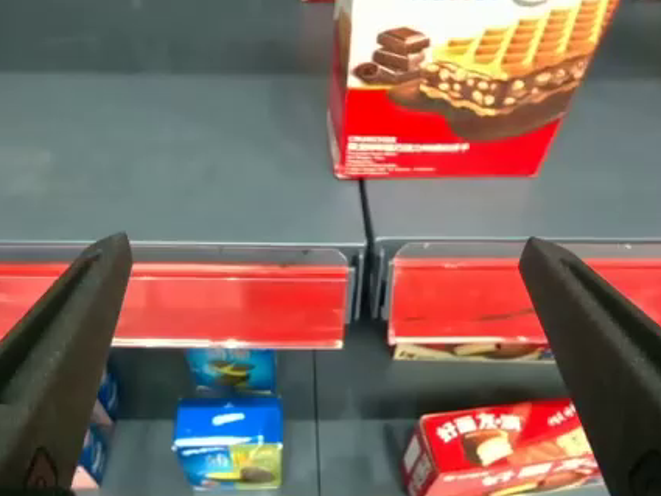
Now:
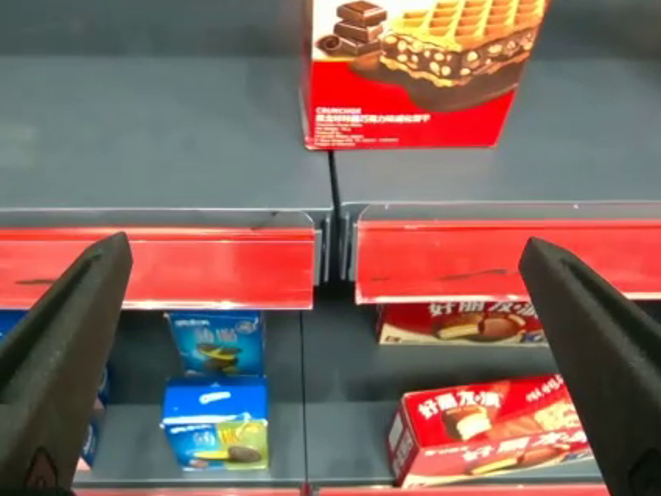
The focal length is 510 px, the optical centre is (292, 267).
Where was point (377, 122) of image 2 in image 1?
[413, 151]
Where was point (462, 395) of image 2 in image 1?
[482, 418]
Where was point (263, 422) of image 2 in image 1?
[278, 445]
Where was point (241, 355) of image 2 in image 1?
[254, 371]
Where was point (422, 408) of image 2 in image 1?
[440, 431]
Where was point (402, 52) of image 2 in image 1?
[443, 80]
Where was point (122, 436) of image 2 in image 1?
[132, 456]
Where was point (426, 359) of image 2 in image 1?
[445, 379]
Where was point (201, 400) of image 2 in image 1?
[214, 421]
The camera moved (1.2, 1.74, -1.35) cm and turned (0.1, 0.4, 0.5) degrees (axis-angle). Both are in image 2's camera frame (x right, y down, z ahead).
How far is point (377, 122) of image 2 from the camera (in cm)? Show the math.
In image 1: (413, 151)
Lens distortion: small
Corrected for the turn = (413, 151) rotated by (-0.1, -0.4, -0.5) degrees = (408, 151)
Shift in x = 408 - 377 = 31 px
Pixels from centre = 408 - 292 = 116 px
Depth = (focal length * move right - pixels from centre * move ahead) / shift = (510 * 1.2 - 116 * (-1.35)) / 31 = (612 - (-156.6)) / 31 = 768.6 / 31 = 24.8 cm
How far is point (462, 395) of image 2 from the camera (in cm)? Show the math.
In image 1: (482, 418)
Lens distortion: small
Corrected for the turn = (482, 418) rotated by (-0.1, -0.4, -0.5) degrees = (479, 417)
Shift in y = 417 - 395 = 22 px
Pixels from centre = 417 - 267 = 150 px
Depth = (focal length * move down - pixels from centre * move ahead) / shift = (510 * 1.74 - 150 * (-1.35)) / 22 = (887.4 - (-202.5)) / 22 = 1089.9 / 22 = 49.5 cm
